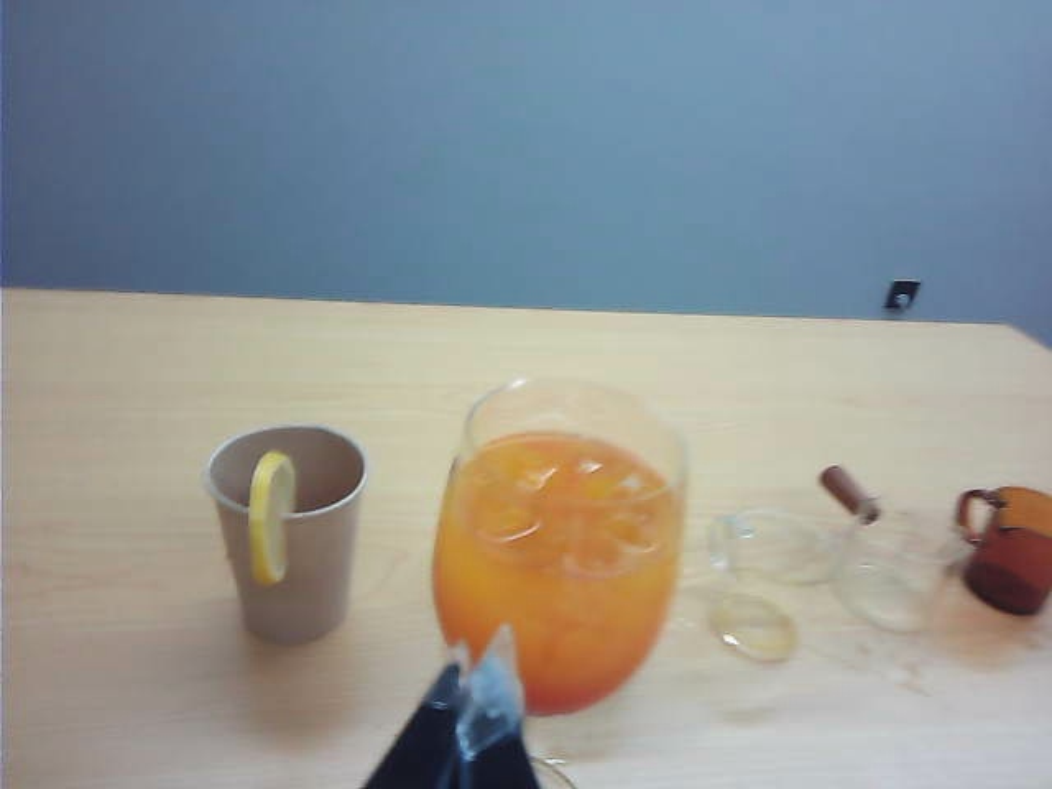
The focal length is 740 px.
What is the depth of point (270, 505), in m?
0.309
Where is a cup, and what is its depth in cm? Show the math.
Location: (298, 609)
Edge pixels: (272, 428), (330, 630)
Size in pixels = sqrt((330 - 272)**2 + (630 - 428)**2) = 210 px
Actual size ~ 10.9 cm
Depth = focal length * actual size / size in pixels = 740 * 10.9 / 210 = 38.4 cm
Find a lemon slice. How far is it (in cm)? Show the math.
Location: (272, 493)
Edge pixels: (265, 586), (276, 451)
Size in pixels = sqrt((276 - 265)**2 + (586 - 451)**2) = 135 px
Actual size ~ 5.6 cm
Depth = focal length * actual size / size in pixels = 740 * 5.6 / 135 = 30.7 cm
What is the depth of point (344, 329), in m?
0.701
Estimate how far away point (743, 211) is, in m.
2.034
